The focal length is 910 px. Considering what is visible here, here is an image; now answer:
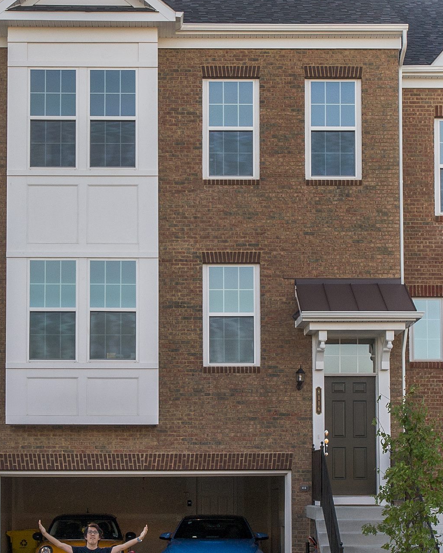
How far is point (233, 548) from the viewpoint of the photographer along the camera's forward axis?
15663mm

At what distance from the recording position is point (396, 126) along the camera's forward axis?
52.4 ft

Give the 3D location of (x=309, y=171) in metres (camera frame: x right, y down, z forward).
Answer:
(1.51, -1.79, 15.83)

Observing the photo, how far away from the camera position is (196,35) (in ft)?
52.1

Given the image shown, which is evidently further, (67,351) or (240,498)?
(240,498)

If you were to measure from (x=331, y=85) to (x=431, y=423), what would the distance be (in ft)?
19.7

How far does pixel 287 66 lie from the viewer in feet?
52.4

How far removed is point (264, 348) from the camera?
15358mm

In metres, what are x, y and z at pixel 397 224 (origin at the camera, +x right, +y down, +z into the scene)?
(3.02, -0.88, 15.84)

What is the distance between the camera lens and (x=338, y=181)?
15794 millimetres

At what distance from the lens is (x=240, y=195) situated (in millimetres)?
15726

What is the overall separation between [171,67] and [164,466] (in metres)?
6.80

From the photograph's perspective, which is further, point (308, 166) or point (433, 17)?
point (433, 17)

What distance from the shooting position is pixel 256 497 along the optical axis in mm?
19836

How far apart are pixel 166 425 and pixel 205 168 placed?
14.5 ft

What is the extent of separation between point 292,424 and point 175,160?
194 inches

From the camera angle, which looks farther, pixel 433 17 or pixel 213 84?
pixel 433 17

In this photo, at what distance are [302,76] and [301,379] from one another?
17.1 ft

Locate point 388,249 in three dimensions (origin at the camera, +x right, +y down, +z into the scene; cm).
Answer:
(285, -46, 1572)

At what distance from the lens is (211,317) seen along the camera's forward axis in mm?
15490

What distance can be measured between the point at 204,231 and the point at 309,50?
3.62 meters
